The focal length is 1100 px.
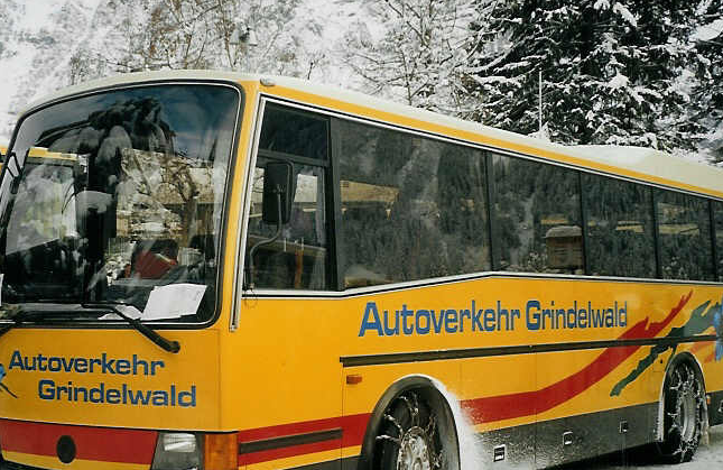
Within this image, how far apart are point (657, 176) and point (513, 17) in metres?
10.7

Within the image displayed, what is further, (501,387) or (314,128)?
(501,387)

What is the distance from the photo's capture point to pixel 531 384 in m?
8.43

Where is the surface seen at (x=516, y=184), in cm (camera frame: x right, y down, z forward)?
(120, -39, 854)

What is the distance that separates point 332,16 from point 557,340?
15.3 m

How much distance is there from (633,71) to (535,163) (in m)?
13.2

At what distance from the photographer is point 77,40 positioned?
27.1 m

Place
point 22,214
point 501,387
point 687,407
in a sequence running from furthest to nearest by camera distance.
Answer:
point 687,407 > point 501,387 > point 22,214

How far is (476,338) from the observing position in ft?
25.4

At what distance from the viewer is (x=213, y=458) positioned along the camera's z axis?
5493mm

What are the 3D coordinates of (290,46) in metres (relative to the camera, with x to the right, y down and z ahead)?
(-1.49, -3.97, 23.24)

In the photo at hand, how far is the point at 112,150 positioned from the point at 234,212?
36.4 inches

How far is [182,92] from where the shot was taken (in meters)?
6.08

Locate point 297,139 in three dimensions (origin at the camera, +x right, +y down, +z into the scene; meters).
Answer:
(-0.37, -0.55, 6.32)

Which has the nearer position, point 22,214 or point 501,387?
point 22,214

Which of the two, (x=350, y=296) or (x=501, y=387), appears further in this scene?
(x=501, y=387)

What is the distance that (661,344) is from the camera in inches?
416

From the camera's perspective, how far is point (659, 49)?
68.1 ft

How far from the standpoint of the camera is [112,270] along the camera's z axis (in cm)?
590

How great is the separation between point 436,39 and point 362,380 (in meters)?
15.3

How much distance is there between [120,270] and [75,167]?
31.6 inches

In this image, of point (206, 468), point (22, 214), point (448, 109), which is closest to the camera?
point (206, 468)

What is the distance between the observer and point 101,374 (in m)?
5.77
